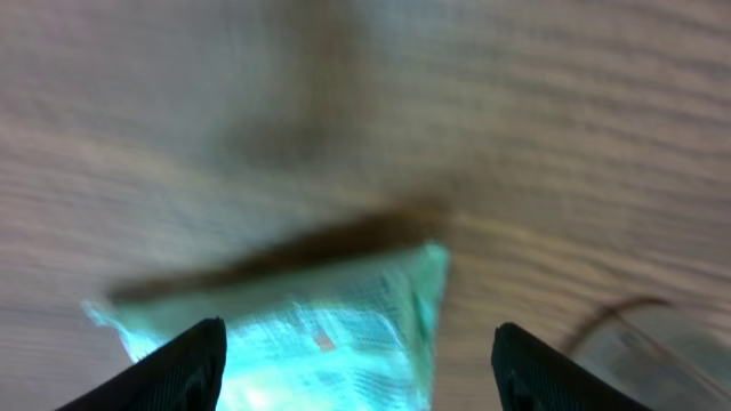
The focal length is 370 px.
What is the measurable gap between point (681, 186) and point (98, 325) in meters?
0.248

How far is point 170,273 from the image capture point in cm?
14.4

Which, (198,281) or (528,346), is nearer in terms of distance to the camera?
(528,346)

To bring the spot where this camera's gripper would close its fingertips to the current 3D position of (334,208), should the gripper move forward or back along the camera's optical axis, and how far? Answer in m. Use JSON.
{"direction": "forward", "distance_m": 0.045}

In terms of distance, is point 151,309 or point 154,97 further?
point 151,309

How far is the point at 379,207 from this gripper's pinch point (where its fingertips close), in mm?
58

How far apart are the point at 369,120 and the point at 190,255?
85mm

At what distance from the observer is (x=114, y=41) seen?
10.8cm

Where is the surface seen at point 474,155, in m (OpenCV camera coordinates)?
(0.042, -0.018, 0.137)

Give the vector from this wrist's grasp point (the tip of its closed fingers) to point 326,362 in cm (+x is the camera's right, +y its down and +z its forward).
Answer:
(-1.4, 2.9, 5.3)

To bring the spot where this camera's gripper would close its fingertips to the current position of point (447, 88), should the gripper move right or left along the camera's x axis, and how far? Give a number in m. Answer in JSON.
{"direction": "right", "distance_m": 0.029}

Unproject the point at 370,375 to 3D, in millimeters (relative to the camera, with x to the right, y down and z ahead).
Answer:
(4, 71, 153)

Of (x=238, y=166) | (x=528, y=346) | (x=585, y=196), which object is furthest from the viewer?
(x=585, y=196)

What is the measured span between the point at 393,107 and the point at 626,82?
0.085 m

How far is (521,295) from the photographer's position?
169 millimetres

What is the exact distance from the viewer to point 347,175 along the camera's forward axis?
5.30 inches

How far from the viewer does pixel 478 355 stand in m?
0.183

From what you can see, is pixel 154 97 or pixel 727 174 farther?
pixel 727 174

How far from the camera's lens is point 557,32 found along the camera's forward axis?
0.121 metres

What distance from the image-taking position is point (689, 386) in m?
0.134

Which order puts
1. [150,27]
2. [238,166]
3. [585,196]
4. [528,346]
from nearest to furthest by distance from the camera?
1. [528,346]
2. [150,27]
3. [238,166]
4. [585,196]

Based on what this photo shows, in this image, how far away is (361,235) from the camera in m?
0.146

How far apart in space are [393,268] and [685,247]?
0.140m

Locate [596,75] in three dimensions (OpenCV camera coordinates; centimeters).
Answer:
(8.3, -4.5, 12.9)

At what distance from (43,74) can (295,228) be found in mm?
90

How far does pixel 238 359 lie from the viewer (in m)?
0.143

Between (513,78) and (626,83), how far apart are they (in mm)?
43
